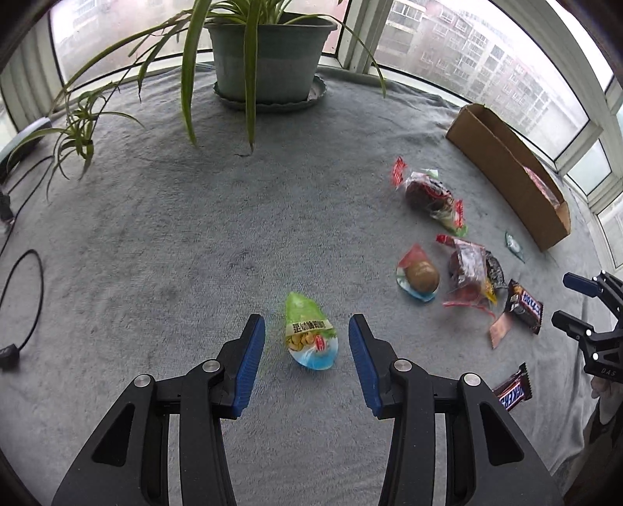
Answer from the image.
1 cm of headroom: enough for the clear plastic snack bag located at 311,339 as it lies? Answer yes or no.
no
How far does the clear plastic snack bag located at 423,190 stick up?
It's 2.8 cm tall.
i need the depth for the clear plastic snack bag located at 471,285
About 15.1 cm from the camera.
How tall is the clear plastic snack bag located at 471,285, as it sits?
It stands 3.1 cm high.
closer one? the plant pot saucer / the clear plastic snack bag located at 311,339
Pretty sure it's the clear plastic snack bag.
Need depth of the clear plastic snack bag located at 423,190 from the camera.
Roughly 18.9 cm.
